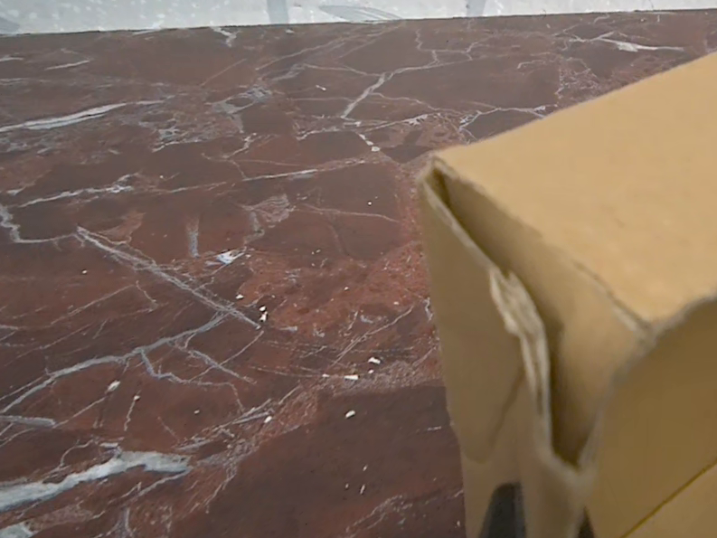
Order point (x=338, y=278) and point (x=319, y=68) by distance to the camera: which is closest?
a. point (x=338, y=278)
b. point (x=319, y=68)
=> a. point (x=338, y=278)
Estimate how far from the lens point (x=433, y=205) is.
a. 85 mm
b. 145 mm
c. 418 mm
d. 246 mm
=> a. 85 mm
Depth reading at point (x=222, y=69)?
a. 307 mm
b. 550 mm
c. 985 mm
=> b. 550 mm
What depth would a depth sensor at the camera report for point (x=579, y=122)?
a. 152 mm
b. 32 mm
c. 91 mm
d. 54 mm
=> c. 91 mm
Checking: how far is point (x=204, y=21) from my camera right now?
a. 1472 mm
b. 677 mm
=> b. 677 mm
